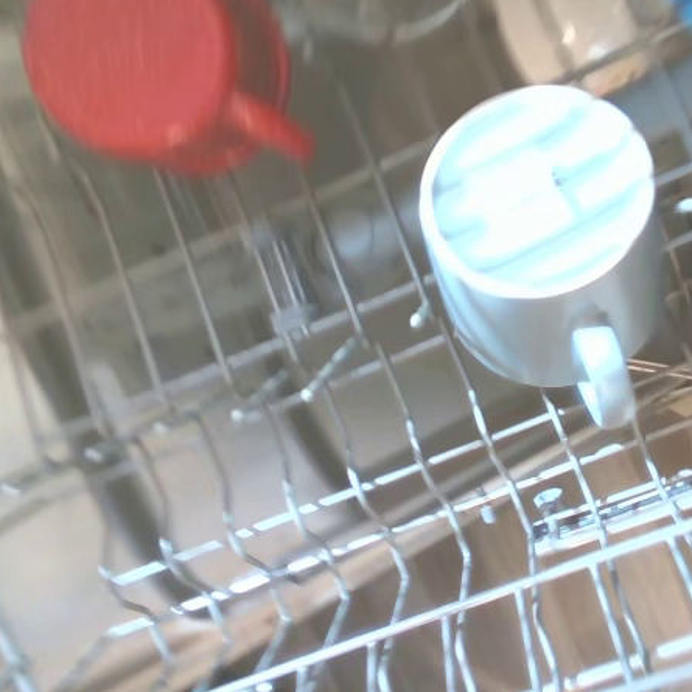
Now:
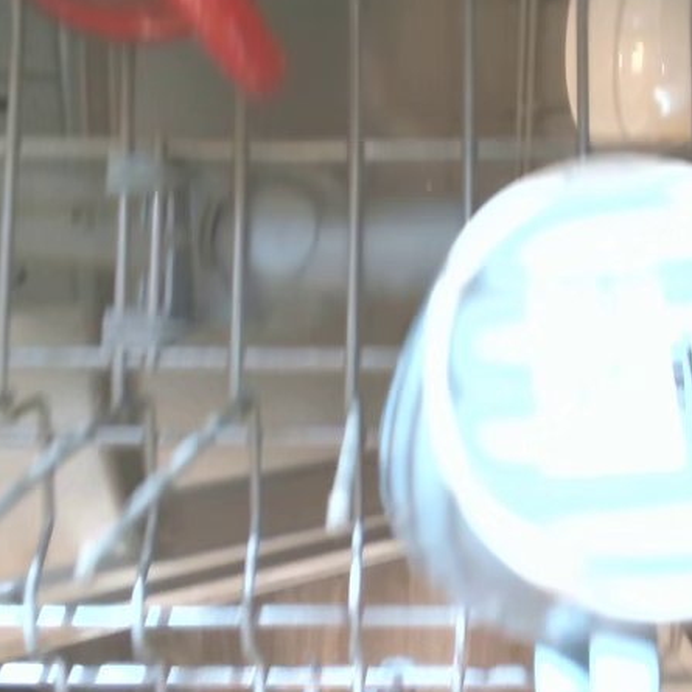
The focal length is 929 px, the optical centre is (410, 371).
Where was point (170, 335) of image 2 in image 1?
[310, 315]
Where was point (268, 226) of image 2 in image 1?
[342, 232]
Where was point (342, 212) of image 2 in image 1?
[381, 205]
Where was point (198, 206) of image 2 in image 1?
[299, 239]
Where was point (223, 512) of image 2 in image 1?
[405, 482]
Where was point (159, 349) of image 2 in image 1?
[308, 325]
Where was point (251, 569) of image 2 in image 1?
[414, 444]
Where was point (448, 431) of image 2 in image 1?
[450, 256]
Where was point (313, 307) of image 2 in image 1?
[387, 269]
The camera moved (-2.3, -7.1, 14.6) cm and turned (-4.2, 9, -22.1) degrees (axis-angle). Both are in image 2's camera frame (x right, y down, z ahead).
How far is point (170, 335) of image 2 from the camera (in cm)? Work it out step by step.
Same point in image 1: (310, 315)
Lens distortion: small
With the camera's turn undone = (310, 315) rotated by (4.2, -9, 22.1) degrees = (204, 182)
Disparity in y = 182 - 335 = -153 px
Pixels from centre = 182 - 371 = -189 px
Depth = (focal length * move down - pixels from centre * move ahead) / disparity = (929 * (-7.1) - (-189) * 14.6) / (-153) = (-6595.9 - (-2759.4)) / (-153) = -3836.5 / (-153) = 25.1 cm
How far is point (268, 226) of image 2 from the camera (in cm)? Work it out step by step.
Same point in image 1: (342, 232)
Lens distortion: small
With the camera's turn undone = (342, 232) rotated by (4.2, -9, 22.1) degrees = (267, 115)
Disparity in y = 115 - 226 = -111 px
Pixels from centre = 115 - 371 = -256 px
Depth = (focal length * move down - pixels from centre * move ahead) / disparity = (929 * (-7.1) - (-256) * 14.6) / (-111) = (-6595.9 - (-3737.6)) / (-111) = -2858.3 / (-111) = 25.8 cm
